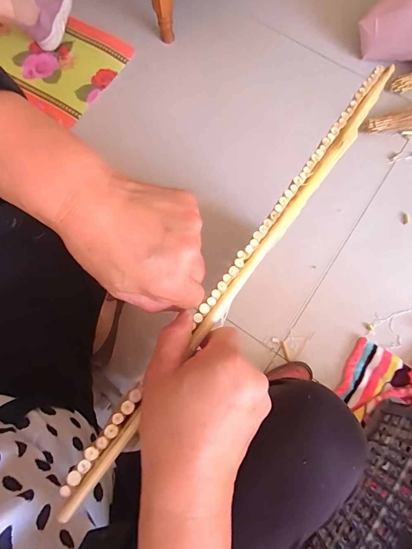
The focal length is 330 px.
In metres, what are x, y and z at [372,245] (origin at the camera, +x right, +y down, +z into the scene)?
(0.405, -0.070, 0.781)

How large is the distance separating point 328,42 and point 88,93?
101.4 cm

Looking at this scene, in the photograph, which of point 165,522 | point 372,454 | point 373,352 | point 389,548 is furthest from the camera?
point 373,352

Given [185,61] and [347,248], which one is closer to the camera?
[347,248]

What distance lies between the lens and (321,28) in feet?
4.20

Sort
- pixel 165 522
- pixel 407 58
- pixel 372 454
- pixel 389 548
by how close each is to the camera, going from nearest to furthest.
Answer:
pixel 165 522 → pixel 389 548 → pixel 372 454 → pixel 407 58

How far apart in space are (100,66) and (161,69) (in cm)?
17.3

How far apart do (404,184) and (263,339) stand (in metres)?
0.54

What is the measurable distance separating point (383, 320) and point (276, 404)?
568mm

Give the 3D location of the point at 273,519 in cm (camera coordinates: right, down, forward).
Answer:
(5.1, 18.4, 24.6)

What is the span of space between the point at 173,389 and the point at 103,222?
11.0 centimetres

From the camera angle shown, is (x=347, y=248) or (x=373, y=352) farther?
(x=347, y=248)

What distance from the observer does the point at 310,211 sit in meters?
0.79

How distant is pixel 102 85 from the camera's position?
3.063 feet

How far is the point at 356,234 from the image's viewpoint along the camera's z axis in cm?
78.9

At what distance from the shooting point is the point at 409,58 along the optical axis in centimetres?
85.2

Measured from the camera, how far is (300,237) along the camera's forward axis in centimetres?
77.7

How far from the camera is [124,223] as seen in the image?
207mm

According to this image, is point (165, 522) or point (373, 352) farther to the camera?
point (373, 352)

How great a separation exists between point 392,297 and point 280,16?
45.63 inches

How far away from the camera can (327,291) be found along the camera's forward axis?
754 millimetres

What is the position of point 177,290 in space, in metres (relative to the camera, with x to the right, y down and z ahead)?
(-0.019, 0.011, 0.222)

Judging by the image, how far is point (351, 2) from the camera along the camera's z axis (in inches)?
47.96
